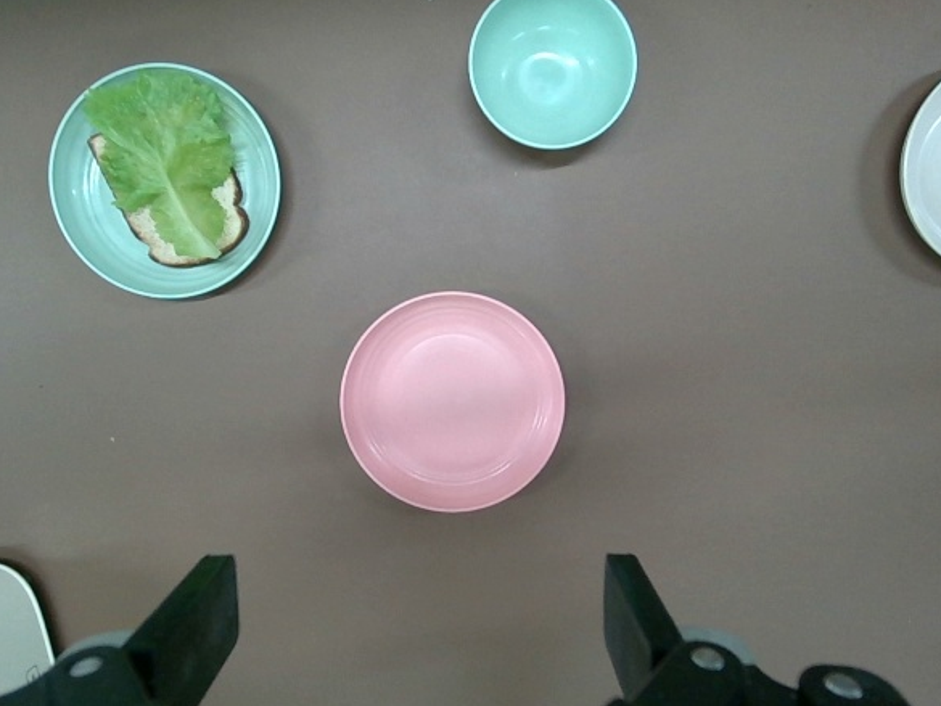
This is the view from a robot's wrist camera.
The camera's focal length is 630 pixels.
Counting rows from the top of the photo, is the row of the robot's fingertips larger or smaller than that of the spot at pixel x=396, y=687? Smaller
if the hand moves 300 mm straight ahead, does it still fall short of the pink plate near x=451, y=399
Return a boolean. True
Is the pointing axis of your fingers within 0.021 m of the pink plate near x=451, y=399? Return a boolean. False
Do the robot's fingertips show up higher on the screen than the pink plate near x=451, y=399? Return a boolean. False
